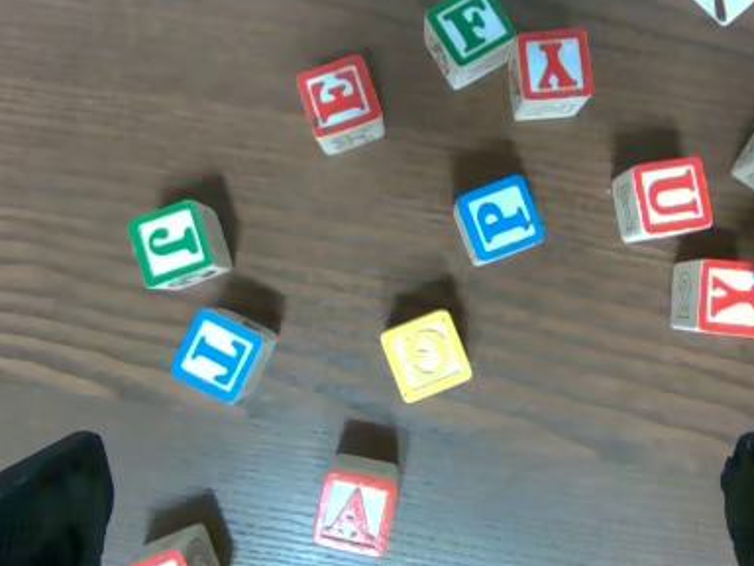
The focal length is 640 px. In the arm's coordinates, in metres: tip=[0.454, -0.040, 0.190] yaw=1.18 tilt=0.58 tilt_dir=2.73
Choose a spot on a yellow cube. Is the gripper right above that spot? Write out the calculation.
Yellow cube: pixel (421, 342)
Where the gripper would land: (402, 376)
Offset right in the image ≈ 0.007 m
Offset up in the image ≈ 0.014 m
Image right, in the arm's axes = (cos(yaw), sin(yaw)) = (cos(1.18), sin(1.18)) = (0.381, 0.925)
Image up, in the arm's axes = (-sin(yaw), cos(yaw)) = (-0.925, 0.381)
Move = offset right * image right + offset up * image up = 0.007 * (0.381, 0.925) + 0.014 * (-0.925, 0.381) = (-0.010, 0.012) m
New position = tip + move = (0.454, -0.040) + (-0.010, 0.012) = (0.444, -0.028) m
Distance to move = sqrt((-0.010)^2 + 0.012^2) = 0.016 m
Lined up (within 0.02 m)? 0.016 < 0.02, so yes
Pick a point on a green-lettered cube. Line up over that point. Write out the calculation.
Green-lettered cube: pixel (177, 232)
Where the gripper would land: (402, 376)
Offset right in the image ≈ -0.094 m
Offset up in the image ≈ 0.058 m
Image right, in the arm's axes = (cos(yaw), sin(yaw)) = (cos(1.18), sin(1.18)) = (0.381, 0.925)
Image up, in the arm's axes = (-sin(yaw), cos(yaw)) = (-0.925, 0.381)
Move = offset right * image right + offset up * image up = -0.094 * (0.381, 0.925) + 0.058 * (-0.925, 0.381) = (-0.089, -0.065) m
New position = tip + move = (0.454, -0.040) + (-0.089, -0.065) = (0.365, -0.105) m
Distance to move = sqrt((-0.089)^2 + (-0.065)^2) = 0.110 m
Lined up to begin with (within 0.02 m)? 0.110 >= 0.02, so no
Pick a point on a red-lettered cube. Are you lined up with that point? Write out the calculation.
Red-lettered cube: pixel (334, 87)
Where the gripper would land: (402, 376)
Offset right in the image ≈ -0.030 m
Offset up in the image ≈ 0.121 m
Image right, in the arm's axes = (cos(yaw), sin(yaw)) = (cos(1.18), sin(1.18)) = (0.381, 0.925)
Image up, in the arm's axes = (-sin(yaw), cos(yaw)) = (-0.925, 0.381)
Move = offset right * image right + offset up * image up = -0.030 * (0.381, 0.925) + 0.121 * (-0.925, 0.381) = (-0.123, 0.018) m
New position = tip + move = (0.454, -0.040) + (-0.123, 0.018) = (0.331, -0.022) m
Distance to move = sqrt((-0.123)^2 + 0.018^2) = 0.124 m
Lined up (within 0.02 m)? 0.124 >= 0.02, so no
